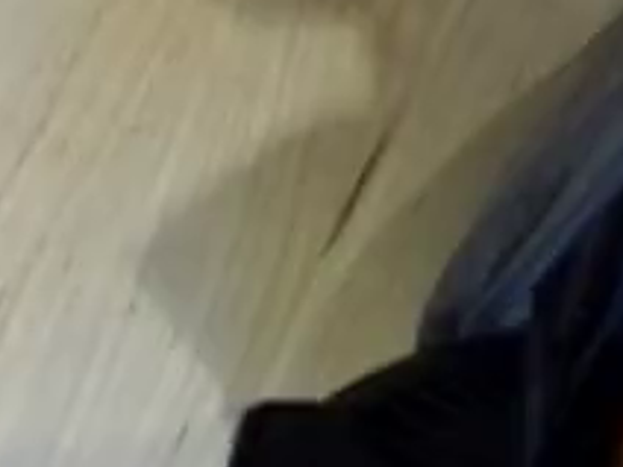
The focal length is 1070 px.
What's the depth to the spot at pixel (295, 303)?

About 10.3 inches.

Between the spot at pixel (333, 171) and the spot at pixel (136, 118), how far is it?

About 1.8 inches.

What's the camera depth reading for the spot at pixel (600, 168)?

About 7.5 inches.

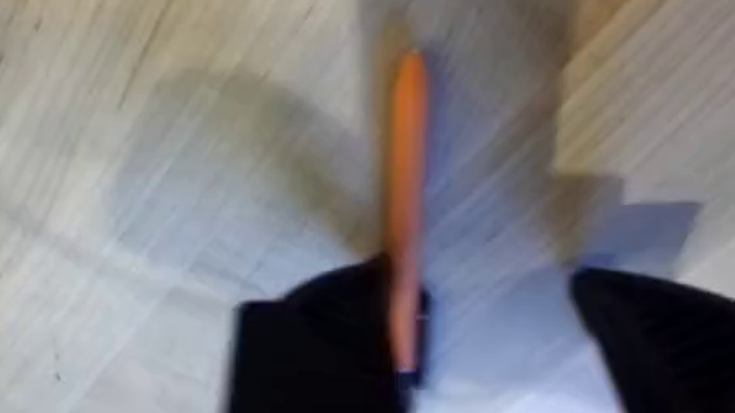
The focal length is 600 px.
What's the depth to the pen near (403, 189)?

About 7.4 inches.

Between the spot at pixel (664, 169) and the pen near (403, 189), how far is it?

About 3.3 inches.

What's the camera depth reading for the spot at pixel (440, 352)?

About 9.0 inches.

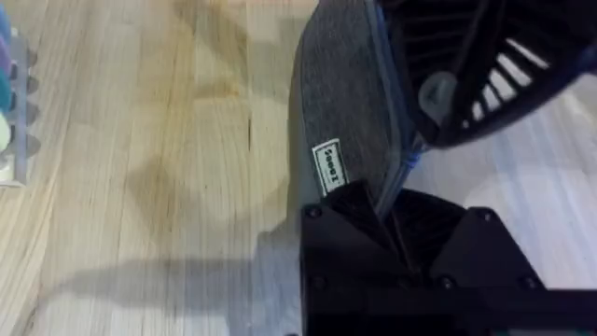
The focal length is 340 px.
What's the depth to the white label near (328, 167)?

About 8.4 inches.

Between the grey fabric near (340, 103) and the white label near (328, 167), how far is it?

About 1.6 inches.

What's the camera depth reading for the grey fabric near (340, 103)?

About 8.2 inches.

